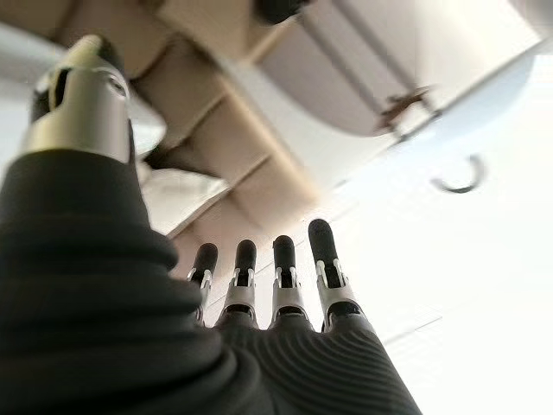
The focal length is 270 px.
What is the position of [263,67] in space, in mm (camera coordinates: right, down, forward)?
(17, -388, 848)

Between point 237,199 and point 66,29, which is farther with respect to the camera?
point 237,199

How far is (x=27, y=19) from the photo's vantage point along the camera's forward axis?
1.687ft

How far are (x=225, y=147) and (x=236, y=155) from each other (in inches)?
1.47

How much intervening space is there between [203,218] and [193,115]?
1.008ft

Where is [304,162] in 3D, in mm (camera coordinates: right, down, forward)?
(156, -100, 889)

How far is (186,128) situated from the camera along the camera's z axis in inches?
30.67

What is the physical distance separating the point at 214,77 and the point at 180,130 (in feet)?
0.578

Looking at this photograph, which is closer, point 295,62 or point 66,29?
point 66,29

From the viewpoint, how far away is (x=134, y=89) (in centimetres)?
75.9

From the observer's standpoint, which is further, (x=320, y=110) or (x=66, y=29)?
(x=320, y=110)

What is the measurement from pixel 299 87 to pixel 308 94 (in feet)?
0.112

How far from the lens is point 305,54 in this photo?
2.668 feet

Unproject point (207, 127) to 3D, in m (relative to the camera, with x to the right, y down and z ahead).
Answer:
(-0.142, -0.186, 0.772)

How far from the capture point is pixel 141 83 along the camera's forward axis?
750 millimetres

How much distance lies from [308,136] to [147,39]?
525 millimetres

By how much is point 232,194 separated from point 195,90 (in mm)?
307

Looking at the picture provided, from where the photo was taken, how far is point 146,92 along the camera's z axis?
75.4 centimetres

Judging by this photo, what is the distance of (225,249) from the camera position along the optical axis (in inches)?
33.13

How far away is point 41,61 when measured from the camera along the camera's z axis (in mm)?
530

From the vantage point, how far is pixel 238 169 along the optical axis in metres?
0.779
